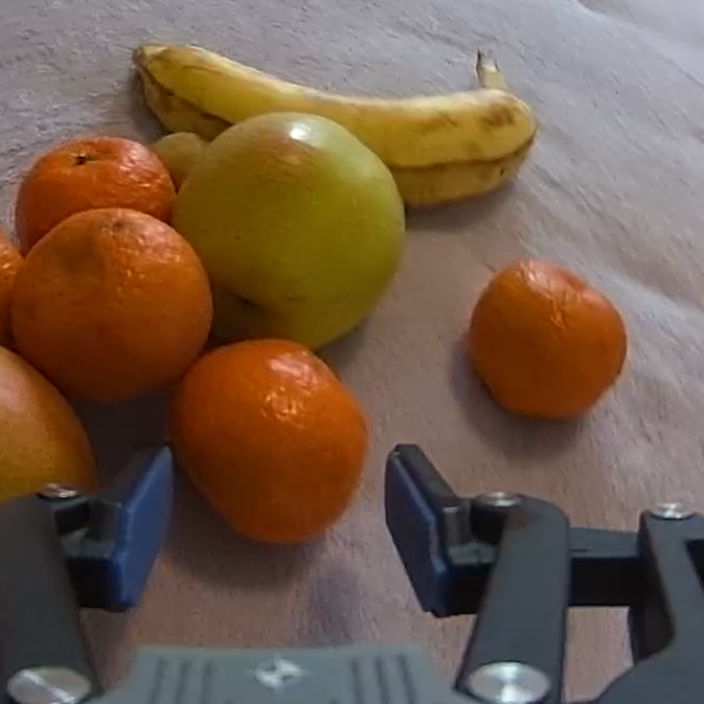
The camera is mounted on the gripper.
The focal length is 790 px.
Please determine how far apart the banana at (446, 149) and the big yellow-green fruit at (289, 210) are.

8.6 cm.

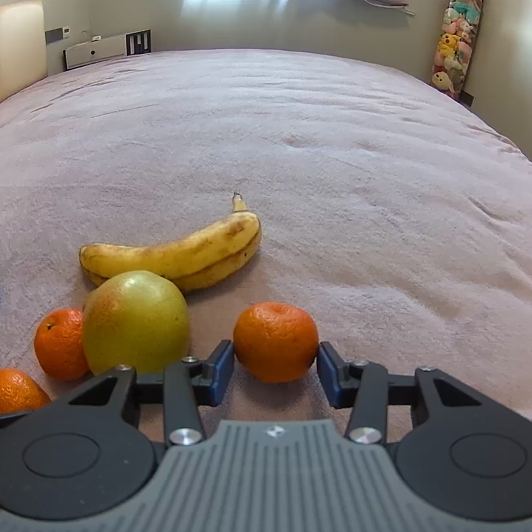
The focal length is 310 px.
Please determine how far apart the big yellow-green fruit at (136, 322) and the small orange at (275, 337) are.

6.8 cm.

